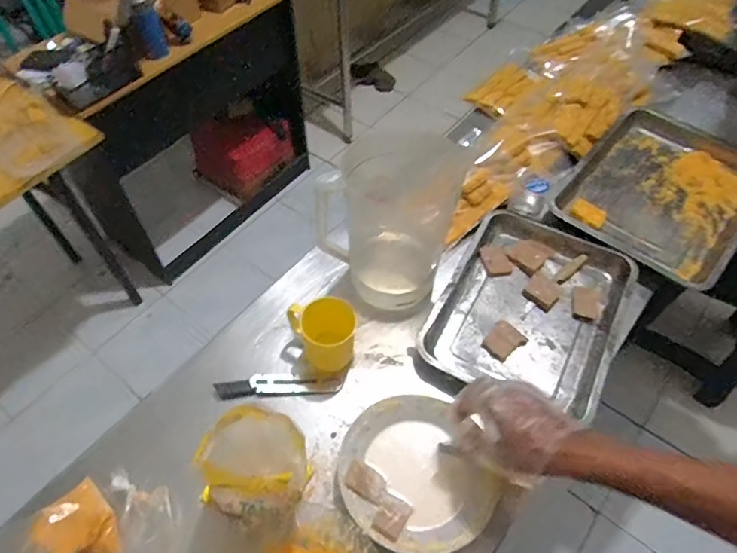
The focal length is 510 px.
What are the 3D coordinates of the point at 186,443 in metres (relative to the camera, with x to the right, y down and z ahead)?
(-0.296, 0.271, 0.807)

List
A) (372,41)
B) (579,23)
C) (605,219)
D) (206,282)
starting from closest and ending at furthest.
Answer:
(605,219)
(579,23)
(206,282)
(372,41)

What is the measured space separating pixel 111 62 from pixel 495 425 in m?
1.295

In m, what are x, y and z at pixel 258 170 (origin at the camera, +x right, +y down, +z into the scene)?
(-0.440, -0.422, 2.001)

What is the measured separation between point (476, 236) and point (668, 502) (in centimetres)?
50.6

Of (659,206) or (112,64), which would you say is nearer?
(659,206)

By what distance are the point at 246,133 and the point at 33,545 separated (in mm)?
1597

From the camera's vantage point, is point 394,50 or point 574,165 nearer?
point 574,165

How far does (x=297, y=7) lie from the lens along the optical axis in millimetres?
2143

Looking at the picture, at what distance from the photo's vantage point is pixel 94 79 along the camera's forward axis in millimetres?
1252

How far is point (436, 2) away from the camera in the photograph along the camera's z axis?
8.254 ft

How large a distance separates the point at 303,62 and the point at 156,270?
42.40 inches

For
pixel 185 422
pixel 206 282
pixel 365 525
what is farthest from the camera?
pixel 206 282

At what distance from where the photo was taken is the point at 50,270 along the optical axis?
1.845 meters

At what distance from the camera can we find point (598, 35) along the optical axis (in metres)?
1.188

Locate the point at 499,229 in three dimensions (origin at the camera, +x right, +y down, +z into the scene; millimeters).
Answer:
(231, -84, 918)

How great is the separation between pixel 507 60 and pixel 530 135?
1.118 feet

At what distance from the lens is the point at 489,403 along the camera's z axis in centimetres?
55.7

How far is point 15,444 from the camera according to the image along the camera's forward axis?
1778 mm

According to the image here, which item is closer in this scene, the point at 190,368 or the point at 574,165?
the point at 190,368

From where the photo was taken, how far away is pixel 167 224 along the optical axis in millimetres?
1862

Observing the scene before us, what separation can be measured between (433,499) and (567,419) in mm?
250

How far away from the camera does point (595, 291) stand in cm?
85.7
